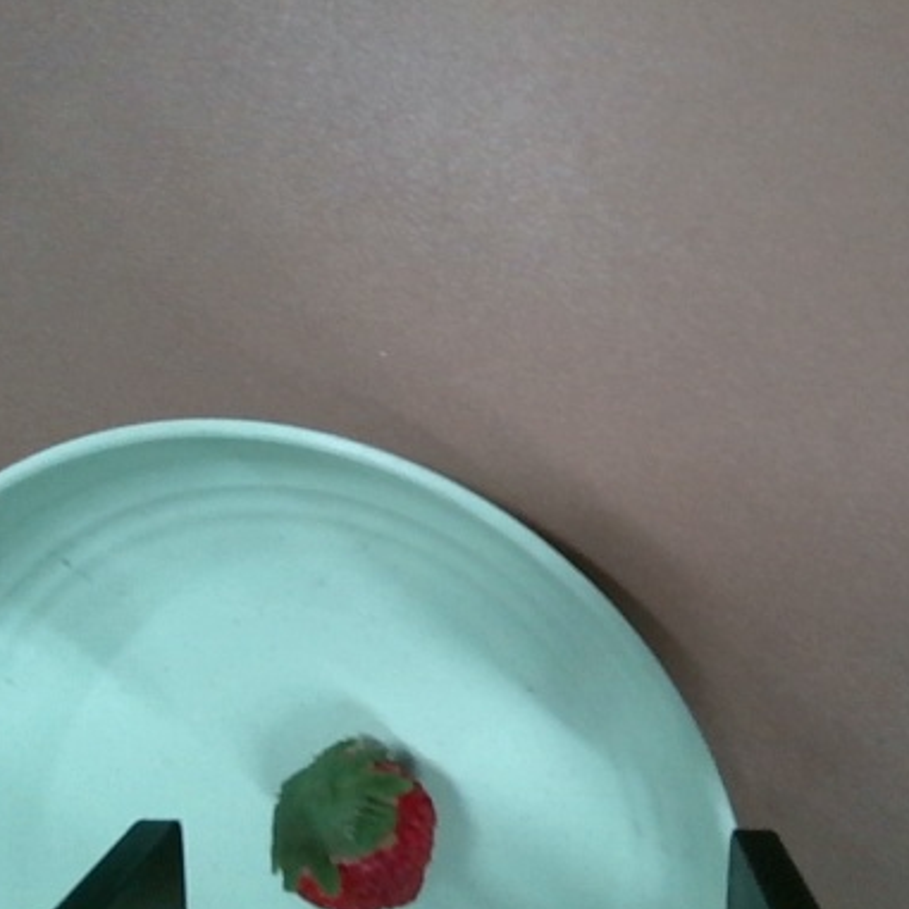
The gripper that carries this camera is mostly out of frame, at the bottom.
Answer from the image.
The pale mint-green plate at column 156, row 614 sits nine centimetres from the gripper's fingertips.
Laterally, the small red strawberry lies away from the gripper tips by two centimetres left.
